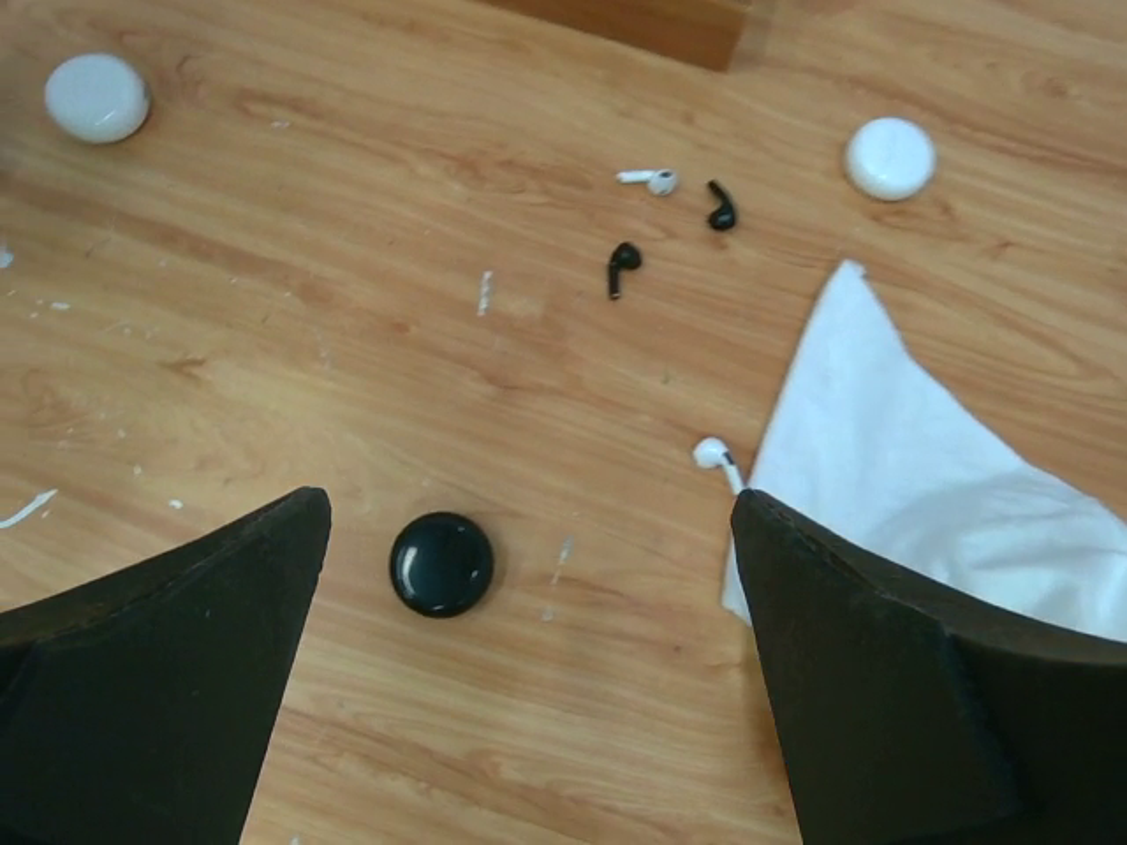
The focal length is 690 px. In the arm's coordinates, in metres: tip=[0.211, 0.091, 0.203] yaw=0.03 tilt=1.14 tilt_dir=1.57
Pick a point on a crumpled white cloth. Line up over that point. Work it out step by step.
Crumpled white cloth: at (916, 474)
Going straight down, the gripper lands at: (515, 565)
Offset right in the image ~ 0.208 m
Offset up in the image ~ 0.047 m
Image right, in the arm's axes = (cos(yaw), sin(yaw)) = (cos(0.03), sin(0.03)) = (1.000, 0.030)
Image up, in the arm's axes = (-sin(yaw), cos(yaw)) = (-0.030, 1.000)
Move = offset right * image right + offset up * image up = 0.208 * (1.000, 0.030) + 0.047 * (-0.030, 1.000) = (0.207, 0.053) m
Goal = tip + move = (0.211, 0.091) + (0.207, 0.053) = (0.418, 0.144) m
Length of the move = sqrt(0.207**2 + 0.053**2) = 0.214 m
Lined up to begin with (within 0.02 m)? 0.214 >= 0.02, so no
